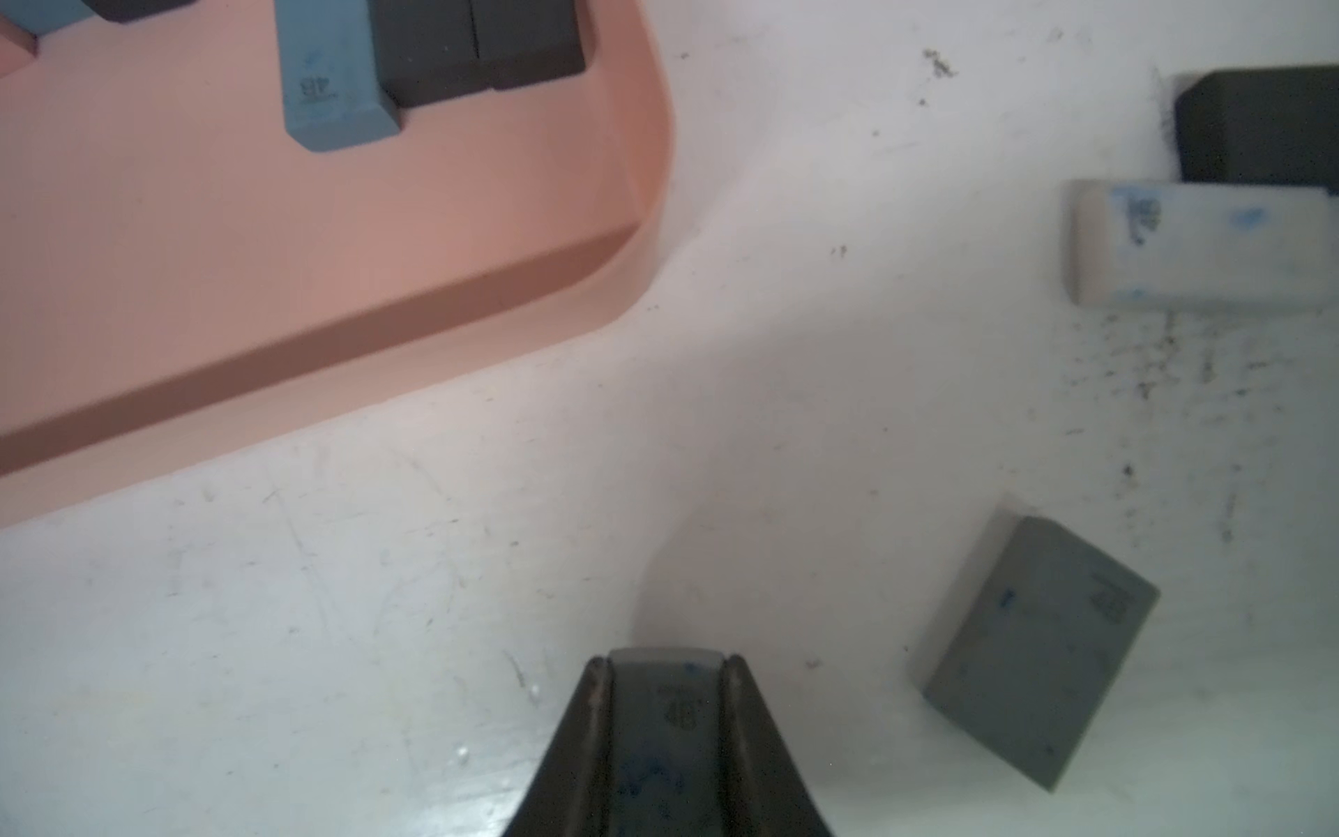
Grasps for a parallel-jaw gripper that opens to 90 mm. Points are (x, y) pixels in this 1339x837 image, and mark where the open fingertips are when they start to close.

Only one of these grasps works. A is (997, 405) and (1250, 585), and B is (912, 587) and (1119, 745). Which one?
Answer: B

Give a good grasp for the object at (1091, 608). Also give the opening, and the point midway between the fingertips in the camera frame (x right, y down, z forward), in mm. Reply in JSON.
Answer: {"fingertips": [[928, 574], [1127, 707]], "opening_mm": 48, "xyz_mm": [79, 46, 102]}

